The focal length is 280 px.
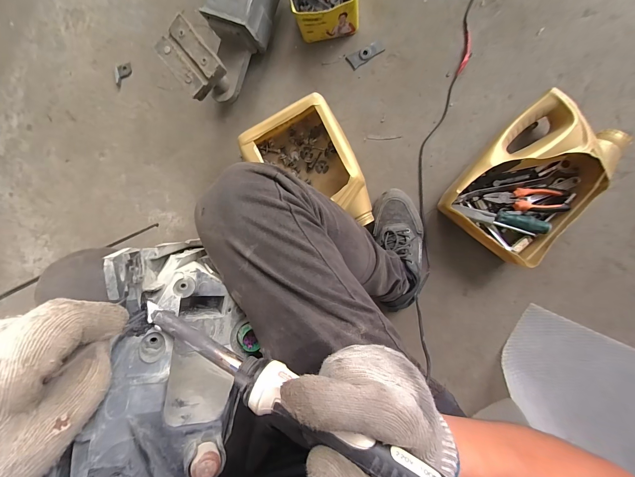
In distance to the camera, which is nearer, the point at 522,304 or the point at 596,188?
the point at 596,188

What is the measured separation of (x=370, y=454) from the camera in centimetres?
14.9

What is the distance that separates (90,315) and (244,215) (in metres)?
0.137

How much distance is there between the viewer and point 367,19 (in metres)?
0.613

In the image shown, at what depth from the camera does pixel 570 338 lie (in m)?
0.641

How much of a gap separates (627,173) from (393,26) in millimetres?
585

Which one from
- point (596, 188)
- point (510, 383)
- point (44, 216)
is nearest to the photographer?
point (596, 188)

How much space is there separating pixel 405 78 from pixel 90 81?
2.673 feet

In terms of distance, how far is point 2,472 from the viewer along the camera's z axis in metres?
0.119

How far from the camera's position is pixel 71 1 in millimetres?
732

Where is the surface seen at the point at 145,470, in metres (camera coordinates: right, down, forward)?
(-0.096, 0.130, 0.156)

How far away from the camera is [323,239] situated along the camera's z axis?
299 millimetres

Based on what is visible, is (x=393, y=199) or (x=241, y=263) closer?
(x=241, y=263)

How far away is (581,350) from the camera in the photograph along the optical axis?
64.8 centimetres

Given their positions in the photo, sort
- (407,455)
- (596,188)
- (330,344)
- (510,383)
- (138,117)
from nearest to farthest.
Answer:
(407,455), (330,344), (596,188), (510,383), (138,117)

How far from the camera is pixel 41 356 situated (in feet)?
0.431

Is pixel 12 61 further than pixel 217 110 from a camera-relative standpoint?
Yes

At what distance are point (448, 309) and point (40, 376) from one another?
2.306 ft

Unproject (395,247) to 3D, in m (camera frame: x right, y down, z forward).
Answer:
(0.159, 0.019, 0.565)

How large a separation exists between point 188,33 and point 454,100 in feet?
1.787

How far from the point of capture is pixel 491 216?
57.6 centimetres

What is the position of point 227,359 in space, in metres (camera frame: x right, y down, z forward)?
(-0.060, 0.080, 0.184)

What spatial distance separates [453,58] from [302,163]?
15.34 inches
